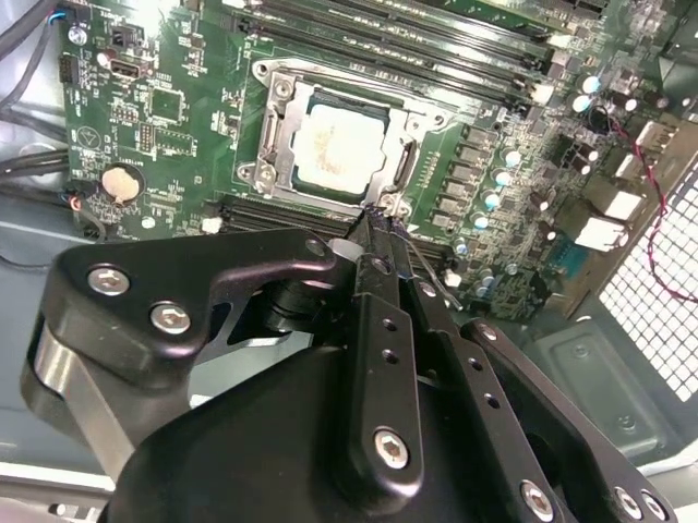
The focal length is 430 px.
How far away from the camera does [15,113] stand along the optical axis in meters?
0.239

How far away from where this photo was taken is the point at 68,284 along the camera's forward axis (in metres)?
0.066

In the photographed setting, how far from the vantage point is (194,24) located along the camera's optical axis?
20.3 cm

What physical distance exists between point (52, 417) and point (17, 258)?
0.199 meters

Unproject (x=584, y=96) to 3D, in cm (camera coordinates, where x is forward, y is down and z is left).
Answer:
(21.4, -8.1, -11.8)

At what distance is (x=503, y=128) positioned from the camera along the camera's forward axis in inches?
9.09

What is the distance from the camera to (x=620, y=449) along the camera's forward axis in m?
0.185

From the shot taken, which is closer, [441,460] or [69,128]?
[441,460]

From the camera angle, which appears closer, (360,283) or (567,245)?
(360,283)

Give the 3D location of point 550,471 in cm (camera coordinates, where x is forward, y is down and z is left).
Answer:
(8.9, 4.4, -4.2)

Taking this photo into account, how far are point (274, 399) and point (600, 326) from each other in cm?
23.0

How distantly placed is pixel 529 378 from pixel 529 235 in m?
0.183

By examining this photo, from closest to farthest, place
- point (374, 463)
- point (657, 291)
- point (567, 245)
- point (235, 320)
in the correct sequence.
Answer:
point (374, 463) < point (235, 320) < point (657, 291) < point (567, 245)

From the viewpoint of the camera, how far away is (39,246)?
24.3cm

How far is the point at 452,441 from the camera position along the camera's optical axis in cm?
7.8

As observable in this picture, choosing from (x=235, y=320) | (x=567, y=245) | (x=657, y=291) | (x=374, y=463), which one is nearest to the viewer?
(x=374, y=463)

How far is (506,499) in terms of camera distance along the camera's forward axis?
0.205ft

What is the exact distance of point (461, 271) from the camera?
0.863 feet

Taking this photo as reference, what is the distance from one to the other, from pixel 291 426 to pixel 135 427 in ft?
0.075

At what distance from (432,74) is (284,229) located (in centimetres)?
14.7

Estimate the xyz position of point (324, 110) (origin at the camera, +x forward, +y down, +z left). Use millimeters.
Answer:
(217, -75, 11)

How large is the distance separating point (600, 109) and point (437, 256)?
4.61 inches

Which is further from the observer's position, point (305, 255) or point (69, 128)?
point (69, 128)
